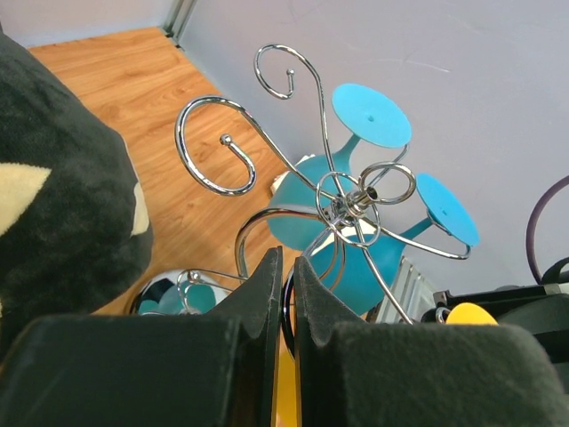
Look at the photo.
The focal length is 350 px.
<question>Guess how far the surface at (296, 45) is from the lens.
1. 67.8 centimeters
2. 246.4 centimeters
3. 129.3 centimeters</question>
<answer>1</answer>
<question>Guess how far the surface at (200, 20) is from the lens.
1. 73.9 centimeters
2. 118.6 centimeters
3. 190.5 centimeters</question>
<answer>1</answer>
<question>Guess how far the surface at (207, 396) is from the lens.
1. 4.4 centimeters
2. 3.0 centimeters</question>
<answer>2</answer>
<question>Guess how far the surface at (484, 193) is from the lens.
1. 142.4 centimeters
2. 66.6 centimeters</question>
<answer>2</answer>
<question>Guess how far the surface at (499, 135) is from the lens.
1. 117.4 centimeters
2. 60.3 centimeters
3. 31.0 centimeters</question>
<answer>2</answer>
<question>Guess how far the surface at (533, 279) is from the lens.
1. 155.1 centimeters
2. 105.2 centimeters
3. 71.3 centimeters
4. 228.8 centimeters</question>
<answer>3</answer>
